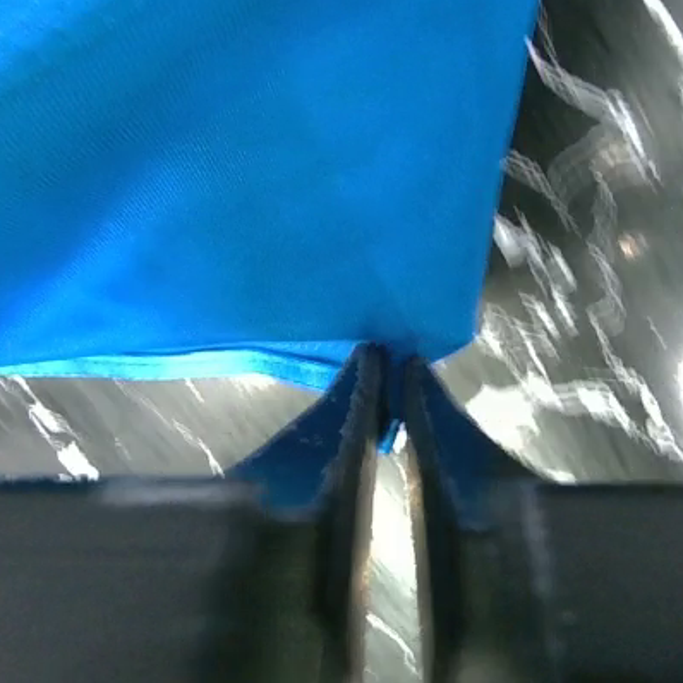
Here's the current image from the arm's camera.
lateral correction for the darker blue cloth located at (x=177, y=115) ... left
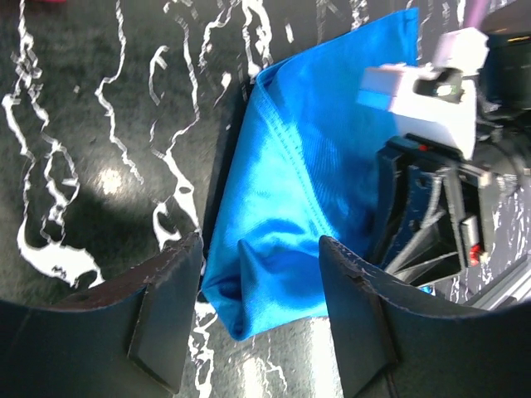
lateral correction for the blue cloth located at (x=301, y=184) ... right
